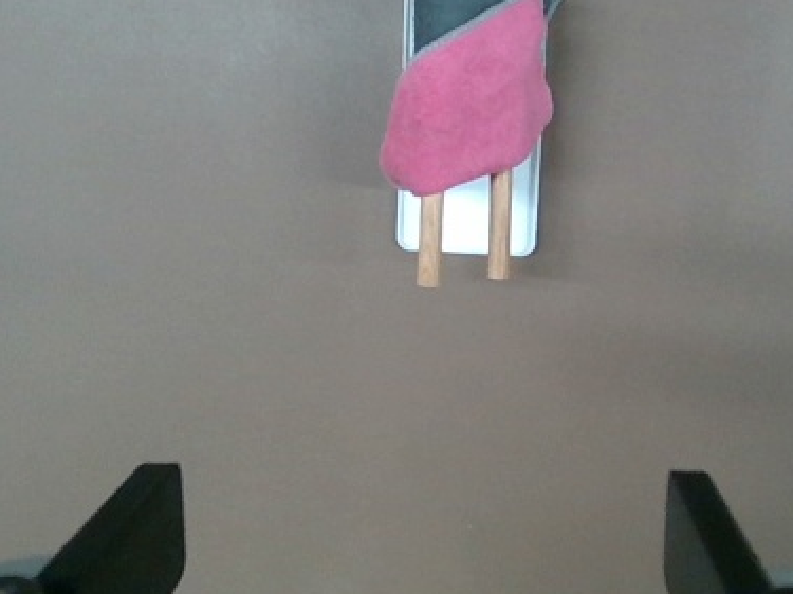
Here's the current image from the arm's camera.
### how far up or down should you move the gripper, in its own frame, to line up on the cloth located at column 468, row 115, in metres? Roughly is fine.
The up/down move of the end effector in its own frame that lines it up with the cloth located at column 468, row 115 is 0.09 meters up.

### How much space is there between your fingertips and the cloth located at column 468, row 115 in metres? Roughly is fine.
The fingertips are 0.35 meters from the cloth located at column 468, row 115.

